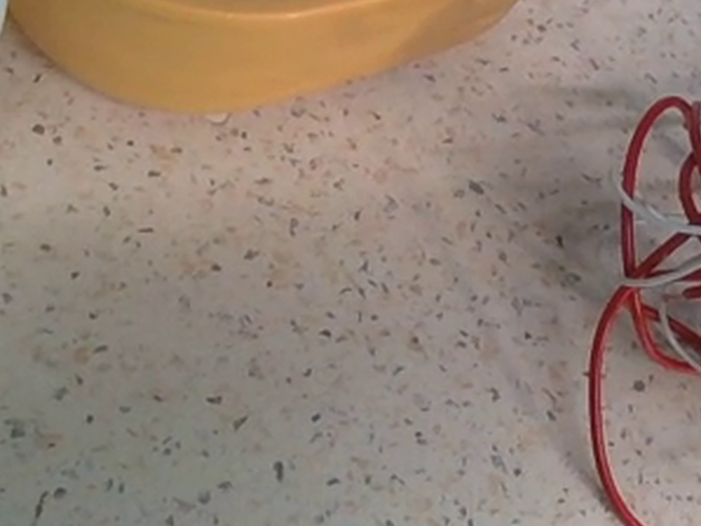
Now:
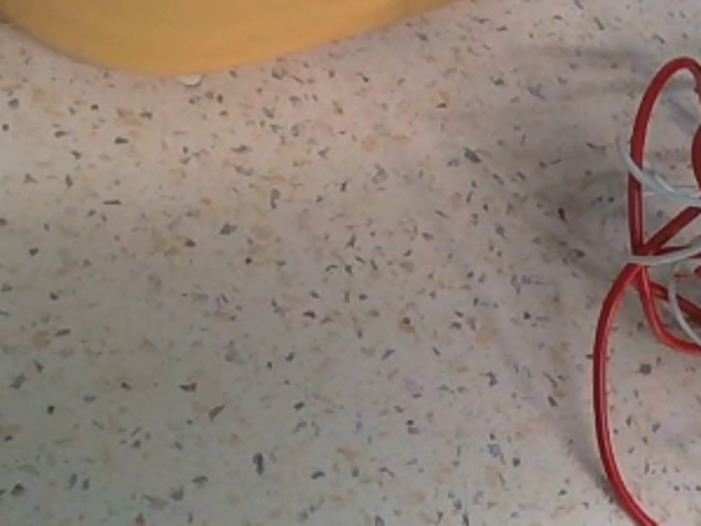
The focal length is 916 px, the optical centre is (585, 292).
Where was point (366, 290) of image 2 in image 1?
[378, 311]
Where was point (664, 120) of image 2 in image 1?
[655, 154]
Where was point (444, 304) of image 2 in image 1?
[450, 324]
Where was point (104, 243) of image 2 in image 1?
[138, 267]
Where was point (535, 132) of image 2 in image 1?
[535, 165]
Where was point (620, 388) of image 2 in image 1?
[614, 404]
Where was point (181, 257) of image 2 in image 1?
[208, 280]
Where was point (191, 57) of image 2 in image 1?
[219, 97]
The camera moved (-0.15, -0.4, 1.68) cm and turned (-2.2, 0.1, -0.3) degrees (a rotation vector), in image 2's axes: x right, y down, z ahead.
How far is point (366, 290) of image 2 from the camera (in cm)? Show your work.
In image 1: (378, 311)
Lens distortion: small
With the camera's turn undone = (378, 311) rotated by (2.2, -0.1, 0.3) degrees = (376, 275)
Parallax in y = 275 - 290 = -15 px
Pixels from centre = 275 - 292 = -17 px
Depth = (focal length * move down - pixels from centre * move ahead) / parallax = (916 * (-0.4) - (-17) * 1.68) / (-15) = (-366.4 - (-28.56)) / (-15) = -337.84 / (-15) = 22.5 cm
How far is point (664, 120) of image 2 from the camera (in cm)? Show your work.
In image 1: (655, 154)
Lens distortion: small
With the camera's turn undone = (655, 154) rotated by (2.2, -0.1, 0.3) degrees = (655, 118)
Parallax in x = 655 - 664 = -9 px, too small to triangulate
Estimated depth: about 28.3 cm
